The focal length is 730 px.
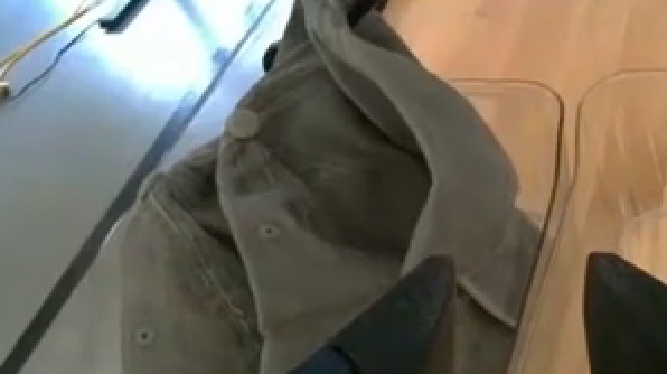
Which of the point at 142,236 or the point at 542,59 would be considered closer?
the point at 142,236

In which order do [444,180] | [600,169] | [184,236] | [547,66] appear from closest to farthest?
[444,180], [184,236], [600,169], [547,66]

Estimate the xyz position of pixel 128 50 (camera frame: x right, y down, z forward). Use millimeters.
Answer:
(-731, -502, 2790)

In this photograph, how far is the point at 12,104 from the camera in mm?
2843

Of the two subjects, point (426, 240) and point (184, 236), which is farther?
point (184, 236)

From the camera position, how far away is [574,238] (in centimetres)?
44.6

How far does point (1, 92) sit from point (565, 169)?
2.821 meters

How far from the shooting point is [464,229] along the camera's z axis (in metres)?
0.282

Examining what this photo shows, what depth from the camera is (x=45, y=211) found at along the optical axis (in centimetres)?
228.3

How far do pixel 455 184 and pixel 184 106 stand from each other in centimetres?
219.2

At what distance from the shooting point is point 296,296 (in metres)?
0.280

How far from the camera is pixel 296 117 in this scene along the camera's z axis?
34.4cm

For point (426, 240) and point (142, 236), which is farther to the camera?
point (142, 236)

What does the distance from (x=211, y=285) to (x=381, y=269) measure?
67 millimetres

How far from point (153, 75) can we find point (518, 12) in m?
2.142

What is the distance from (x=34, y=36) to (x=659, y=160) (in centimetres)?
312.8

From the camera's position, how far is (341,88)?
339 mm

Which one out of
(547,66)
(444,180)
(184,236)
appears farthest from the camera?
(547,66)

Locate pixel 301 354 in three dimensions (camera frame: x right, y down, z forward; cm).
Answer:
(-1.1, 6.2, 27.7)

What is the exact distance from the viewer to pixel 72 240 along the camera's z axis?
7.023 ft

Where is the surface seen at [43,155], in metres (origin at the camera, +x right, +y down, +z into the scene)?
(-0.914, -0.104, 2.509)

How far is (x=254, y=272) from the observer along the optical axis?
0.915ft

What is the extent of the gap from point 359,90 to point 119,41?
2738mm
